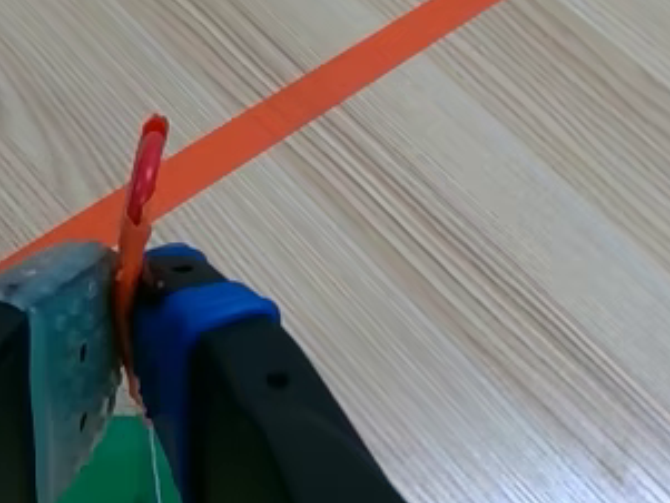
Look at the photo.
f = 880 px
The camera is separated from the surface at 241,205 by 0.34 meters.
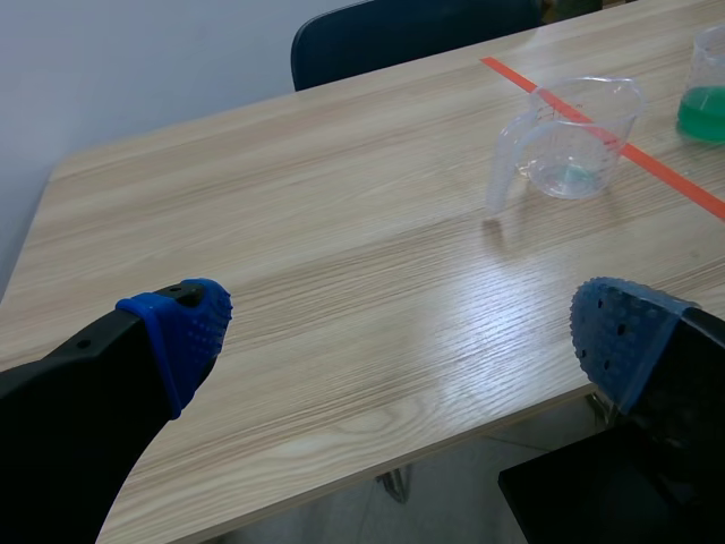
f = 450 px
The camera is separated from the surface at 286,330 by 0.36 meters.
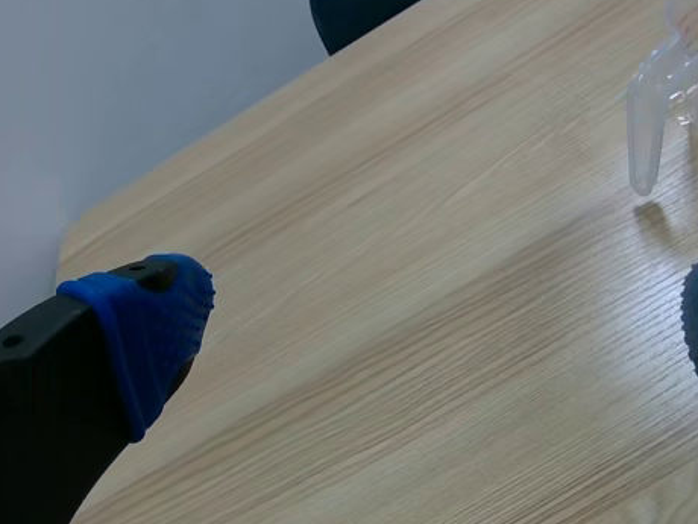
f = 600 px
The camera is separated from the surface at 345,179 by 0.52 meters.
